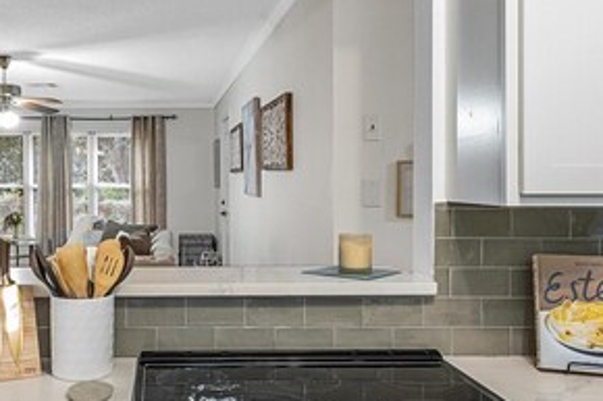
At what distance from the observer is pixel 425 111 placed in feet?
5.63

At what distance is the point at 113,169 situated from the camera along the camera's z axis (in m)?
8.32

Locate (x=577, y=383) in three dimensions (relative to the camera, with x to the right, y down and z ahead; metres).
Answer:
(0.57, 0.39, 1.57)

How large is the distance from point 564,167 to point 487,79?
0.23 metres

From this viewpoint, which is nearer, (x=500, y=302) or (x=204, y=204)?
(x=500, y=302)

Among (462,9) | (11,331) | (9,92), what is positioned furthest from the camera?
(9,92)

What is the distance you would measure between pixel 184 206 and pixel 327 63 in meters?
5.67

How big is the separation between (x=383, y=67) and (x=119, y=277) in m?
1.68

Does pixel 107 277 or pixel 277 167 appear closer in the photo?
pixel 107 277

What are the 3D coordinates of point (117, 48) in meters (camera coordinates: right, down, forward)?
(-1.38, -1.14, 4.88)

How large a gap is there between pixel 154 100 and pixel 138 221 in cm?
152

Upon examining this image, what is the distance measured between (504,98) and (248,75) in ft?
12.8

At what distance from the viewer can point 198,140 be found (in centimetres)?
828

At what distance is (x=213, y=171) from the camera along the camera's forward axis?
8.20m

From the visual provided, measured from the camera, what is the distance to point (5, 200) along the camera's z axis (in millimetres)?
8059

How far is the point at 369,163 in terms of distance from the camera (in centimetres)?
284

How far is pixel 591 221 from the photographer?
5.70 feet

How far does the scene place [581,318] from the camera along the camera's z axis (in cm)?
162

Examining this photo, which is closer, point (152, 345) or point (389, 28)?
point (152, 345)

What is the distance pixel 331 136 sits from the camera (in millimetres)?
2830

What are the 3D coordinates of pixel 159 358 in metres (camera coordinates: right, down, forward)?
(-0.33, 0.36, 1.52)

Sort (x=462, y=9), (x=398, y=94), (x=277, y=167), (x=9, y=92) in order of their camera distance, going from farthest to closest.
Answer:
1. (x=9, y=92)
2. (x=277, y=167)
3. (x=398, y=94)
4. (x=462, y=9)

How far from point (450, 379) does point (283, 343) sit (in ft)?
1.21
